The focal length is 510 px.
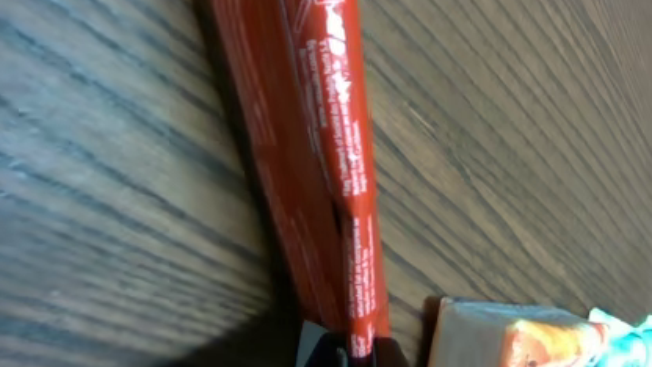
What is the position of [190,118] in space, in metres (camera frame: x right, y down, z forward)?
(-0.023, -0.011, 0.090)

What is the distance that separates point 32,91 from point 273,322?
0.194 feet

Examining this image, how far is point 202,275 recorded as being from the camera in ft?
0.305

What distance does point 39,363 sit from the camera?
0.248 ft

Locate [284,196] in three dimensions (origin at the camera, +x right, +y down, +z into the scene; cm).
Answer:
(-0.7, 0.2, 9.4)

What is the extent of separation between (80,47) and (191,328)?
0.162ft

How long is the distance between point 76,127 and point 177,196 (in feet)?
0.064

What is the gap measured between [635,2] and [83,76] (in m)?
0.306

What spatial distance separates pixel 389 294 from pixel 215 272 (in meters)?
0.051

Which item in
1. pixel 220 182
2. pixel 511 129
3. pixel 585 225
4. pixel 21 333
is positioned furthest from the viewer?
pixel 585 225

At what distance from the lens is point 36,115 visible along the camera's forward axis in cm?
7.4

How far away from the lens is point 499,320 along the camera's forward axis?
0.411 ft

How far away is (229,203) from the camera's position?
0.096 metres

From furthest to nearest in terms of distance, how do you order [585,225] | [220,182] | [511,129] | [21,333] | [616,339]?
[585,225] > [616,339] > [511,129] > [220,182] > [21,333]

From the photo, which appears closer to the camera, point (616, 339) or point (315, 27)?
point (315, 27)

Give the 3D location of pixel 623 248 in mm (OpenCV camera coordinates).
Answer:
(163, 36, 267)

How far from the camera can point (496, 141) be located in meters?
0.165

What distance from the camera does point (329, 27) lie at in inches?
3.12

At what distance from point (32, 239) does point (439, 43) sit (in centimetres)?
11.0

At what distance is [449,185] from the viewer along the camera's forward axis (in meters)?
0.146

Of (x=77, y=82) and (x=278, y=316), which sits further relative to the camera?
(x=278, y=316)

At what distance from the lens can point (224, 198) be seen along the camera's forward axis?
0.313 feet

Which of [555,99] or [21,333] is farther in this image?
[555,99]
